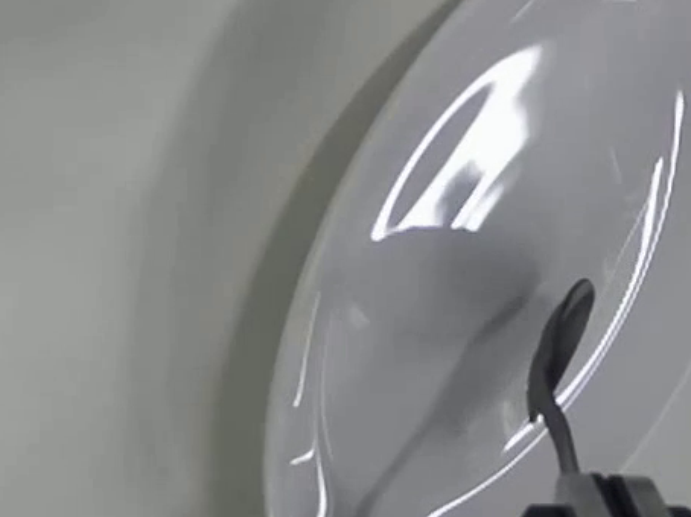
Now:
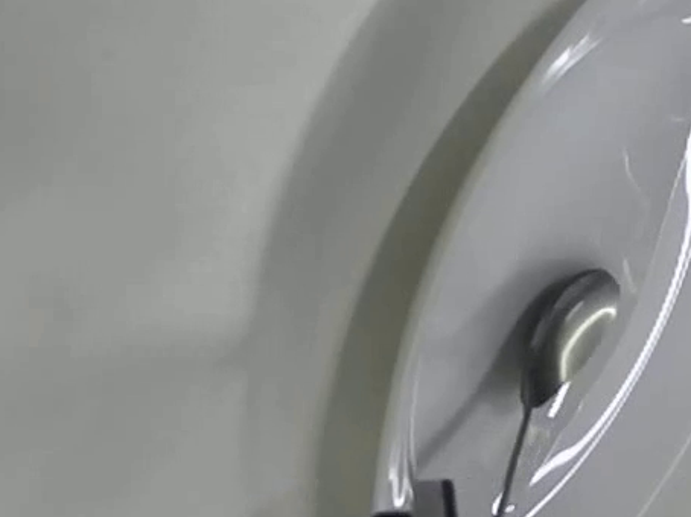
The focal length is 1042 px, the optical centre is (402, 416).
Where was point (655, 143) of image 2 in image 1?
[603, 128]
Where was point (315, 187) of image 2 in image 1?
[201, 134]
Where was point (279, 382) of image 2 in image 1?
[165, 329]
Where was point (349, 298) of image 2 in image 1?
[245, 252]
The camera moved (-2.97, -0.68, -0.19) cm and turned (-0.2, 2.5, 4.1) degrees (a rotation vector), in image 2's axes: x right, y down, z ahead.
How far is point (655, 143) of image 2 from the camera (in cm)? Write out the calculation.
In image 1: (603, 128)
Lens distortion: small
With the camera's turn undone = (603, 128) rotated by (0.2, -2.5, -4.1) degrees = (535, 114)
Shift in x = 535 - 655 = -120 px
Pixels from centre = 535 - 402 = 133 px
Depth = (focal length * move right - pixels from centre * move ahead) / shift = (1042 * (-2.97) - 133 * (-0.19)) / (-120) = (-3094.74 - (-25.27)) / (-120) = -3069.47 / (-120) = 25.6 cm
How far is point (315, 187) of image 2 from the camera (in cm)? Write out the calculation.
In image 1: (201, 134)
Lens distortion: small
With the camera's turn undone = (201, 134) rotated by (0.2, -2.5, -4.1) degrees = (133, 144)
Shift in x = 133 - 315 = -182 px
Pixels from centre = 133 - 402 = -269 px
Depth = (focal length * move right - pixels from centre * move ahead) / shift = (1042 * (-2.97) - (-269) * (-0.19)) / (-182) = (-3094.74 - 51.11) / (-182) = -3145.85 / (-182) = 17.3 cm
